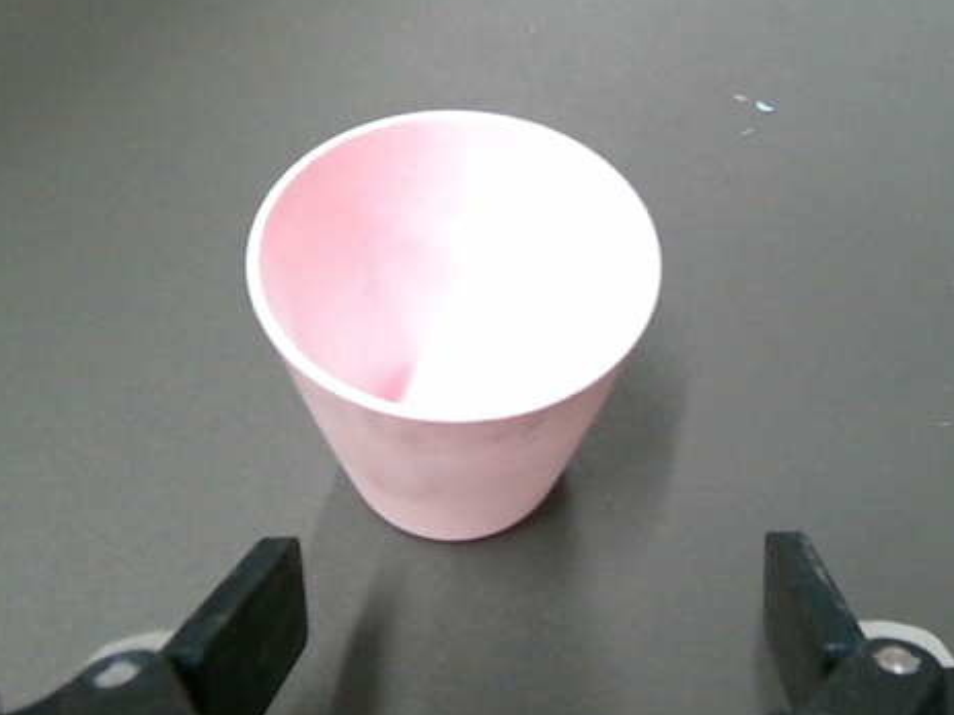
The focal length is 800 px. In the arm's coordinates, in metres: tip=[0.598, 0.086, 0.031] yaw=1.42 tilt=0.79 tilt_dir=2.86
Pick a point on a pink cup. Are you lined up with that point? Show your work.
Pink cup: pixel (455, 264)
Going straight down, the gripper lands at: (531, 625)
Offset right in the picture ~ -0.023 m
Offset up in the picture ~ 0.073 m
Picture right, in the arm's axes = (cos(yaw), sin(yaw)) = (cos(1.42), sin(1.42)) = (0.150, 0.989)
Picture up, in the arm's axes = (-sin(yaw), cos(yaw)) = (-0.989, 0.150)
Move = offset right * picture right + offset up * picture up = -0.023 * (0.150, 0.989) + 0.073 * (-0.989, 0.150) = (-0.076, -0.012) m
Goal = tip + move = (0.598, 0.086) + (-0.076, -0.012) = (0.522, 0.074) m
Length of the move = sqrt((-0.076)**2 + (-0.012)**2) = 0.077 m
Lined up (within 0.02 m)? 0.077 >= 0.02, so no
